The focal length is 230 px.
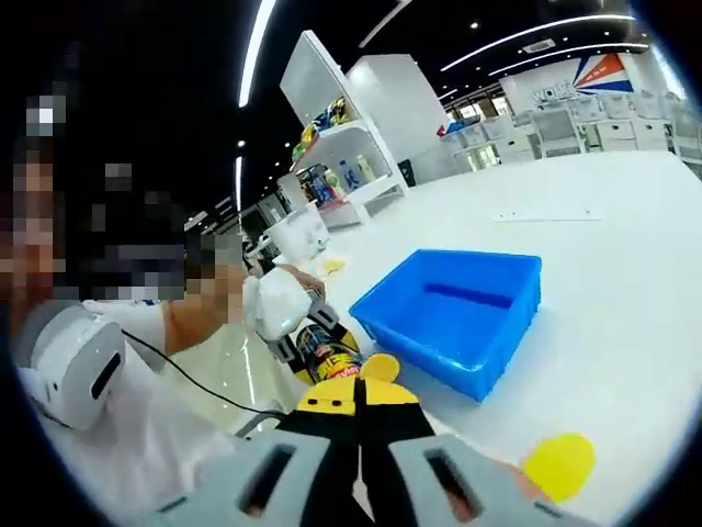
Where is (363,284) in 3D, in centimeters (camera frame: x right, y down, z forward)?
(0.0, 5.1, 57.1)

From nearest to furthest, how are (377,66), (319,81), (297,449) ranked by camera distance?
(297,449), (319,81), (377,66)

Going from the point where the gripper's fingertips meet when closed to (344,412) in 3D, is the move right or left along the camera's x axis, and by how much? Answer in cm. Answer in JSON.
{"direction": "left", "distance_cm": 1.8}

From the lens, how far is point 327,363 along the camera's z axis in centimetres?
26.4

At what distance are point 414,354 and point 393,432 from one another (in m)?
0.189

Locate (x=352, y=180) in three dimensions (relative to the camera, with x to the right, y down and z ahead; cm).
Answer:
(-7.2, -55.6, 146.3)

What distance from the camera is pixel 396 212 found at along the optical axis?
1060mm

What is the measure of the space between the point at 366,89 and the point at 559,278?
3139 mm

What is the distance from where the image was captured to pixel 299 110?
150.8 cm

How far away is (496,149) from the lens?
1.926 metres

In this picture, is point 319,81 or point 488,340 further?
point 319,81

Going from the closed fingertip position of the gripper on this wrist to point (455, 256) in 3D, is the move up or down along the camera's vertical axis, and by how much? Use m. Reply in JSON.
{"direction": "up", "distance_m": 0.067}

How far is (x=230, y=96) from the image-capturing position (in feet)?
6.648

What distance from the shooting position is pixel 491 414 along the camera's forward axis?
16.7 centimetres

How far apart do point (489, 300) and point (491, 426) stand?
185 millimetres

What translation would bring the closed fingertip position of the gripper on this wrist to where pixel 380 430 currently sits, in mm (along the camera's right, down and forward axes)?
(-6, 1, -64)

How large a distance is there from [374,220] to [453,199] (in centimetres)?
43.7

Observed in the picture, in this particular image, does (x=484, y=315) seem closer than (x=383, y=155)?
Yes

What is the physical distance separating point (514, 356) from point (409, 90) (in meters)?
3.352

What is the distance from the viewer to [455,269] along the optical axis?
33.8cm

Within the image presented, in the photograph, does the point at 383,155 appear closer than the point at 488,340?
No

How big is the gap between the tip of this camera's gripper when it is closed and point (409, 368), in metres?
0.182

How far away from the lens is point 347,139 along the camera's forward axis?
125.7 centimetres

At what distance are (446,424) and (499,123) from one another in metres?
2.644

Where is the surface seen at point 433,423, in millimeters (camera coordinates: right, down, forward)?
(74, 168, 194)

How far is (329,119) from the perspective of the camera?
1.103 m

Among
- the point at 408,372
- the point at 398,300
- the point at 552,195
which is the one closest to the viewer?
the point at 408,372
